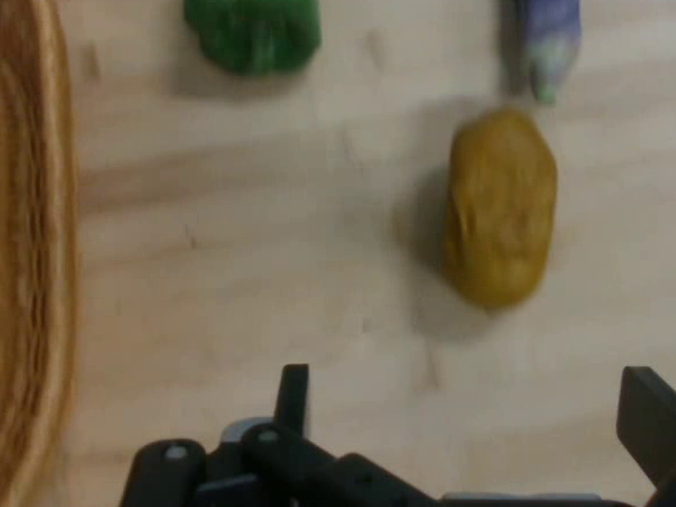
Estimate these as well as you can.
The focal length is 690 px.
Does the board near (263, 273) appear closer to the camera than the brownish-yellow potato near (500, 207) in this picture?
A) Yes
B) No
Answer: B)
